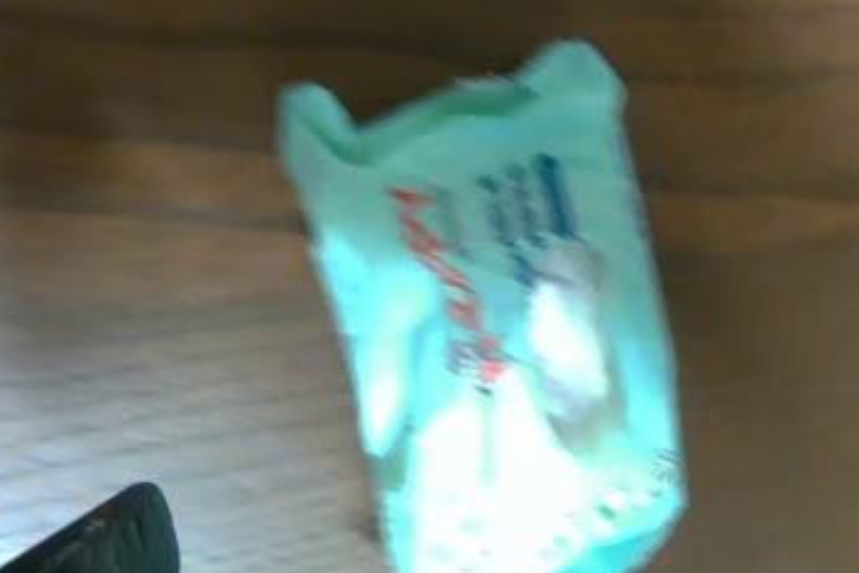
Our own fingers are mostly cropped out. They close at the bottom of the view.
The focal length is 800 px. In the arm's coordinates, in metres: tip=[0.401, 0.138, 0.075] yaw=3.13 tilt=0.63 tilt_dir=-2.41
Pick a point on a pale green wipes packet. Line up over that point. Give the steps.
Pale green wipes packet: at (473, 204)
Going straight down, the gripper lands at: (323, 415)
Offset right in the image ≈ 0.019 m
Offset up in the image ≈ 0.043 m
Image right, in the arm's axes = (cos(yaw), sin(yaw)) = (cos(3.13), sin(3.13)) = (-1.000, 0.012)
Image up, in the arm's axes = (-sin(yaw), cos(yaw)) = (-0.012, -1.000)
Move = offset right × image right + offset up × image up = 0.019 × (-1.000, 0.012) + 0.043 × (-0.012, -1.000) = (-0.020, -0.043) m
Target = tip + move = (0.401, 0.138) + (-0.020, -0.043) = (0.381, 0.095) m
Length of the move = √((-0.020)² + (-0.043)²) = 0.047 m
Lined up already (within 0.02 m)? 0.047 ≥ 0.02, so no
